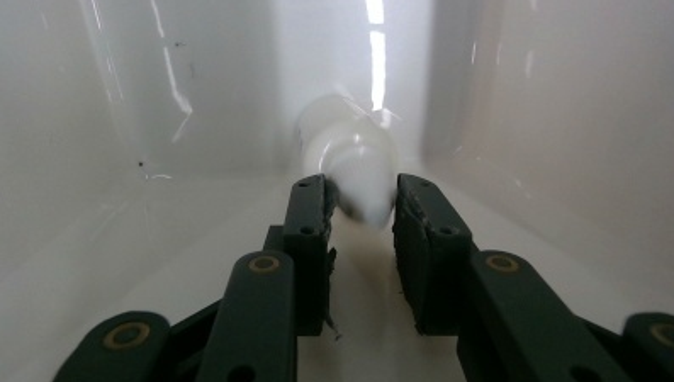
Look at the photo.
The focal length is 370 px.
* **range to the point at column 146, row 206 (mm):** 164
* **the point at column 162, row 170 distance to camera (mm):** 159
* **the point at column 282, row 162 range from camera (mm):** 166
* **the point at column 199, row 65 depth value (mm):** 145
